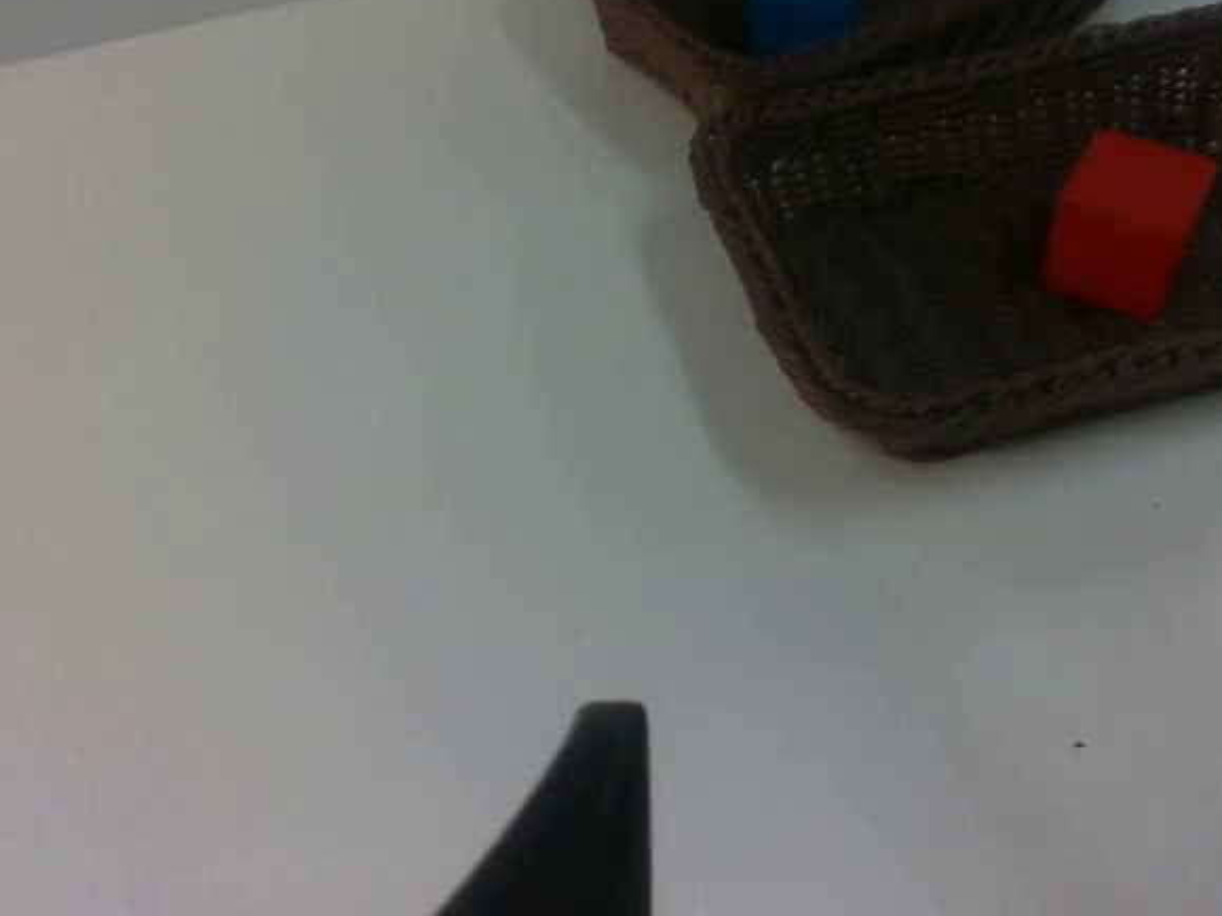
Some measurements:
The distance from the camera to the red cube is 51 centimetres.
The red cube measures 5 centimetres across.
